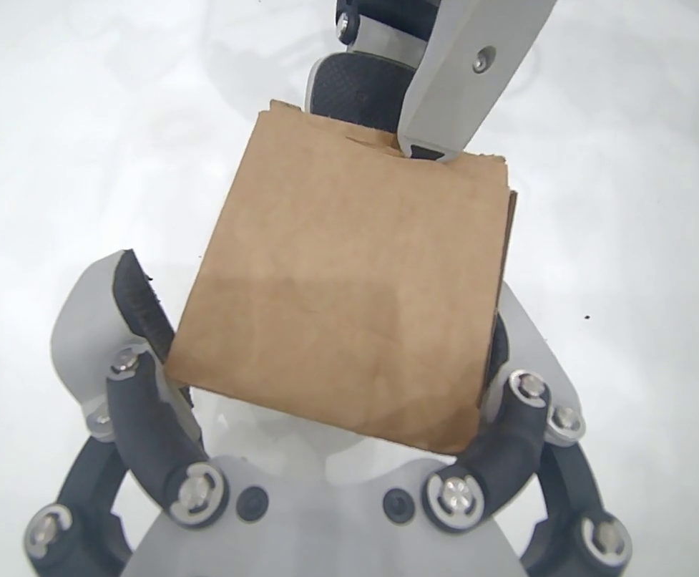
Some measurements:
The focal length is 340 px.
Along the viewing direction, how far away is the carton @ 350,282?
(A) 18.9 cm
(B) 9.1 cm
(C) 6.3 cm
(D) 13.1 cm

(B)

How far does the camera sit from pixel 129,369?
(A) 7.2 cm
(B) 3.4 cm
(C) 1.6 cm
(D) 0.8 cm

(A)

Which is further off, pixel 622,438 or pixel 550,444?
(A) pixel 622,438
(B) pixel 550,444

(A)

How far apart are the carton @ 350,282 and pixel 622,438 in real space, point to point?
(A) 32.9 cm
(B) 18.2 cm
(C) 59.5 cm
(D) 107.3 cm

(B)

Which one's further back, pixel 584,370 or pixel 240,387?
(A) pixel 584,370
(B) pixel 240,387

(A)

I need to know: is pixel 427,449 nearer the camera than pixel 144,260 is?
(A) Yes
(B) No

(A)

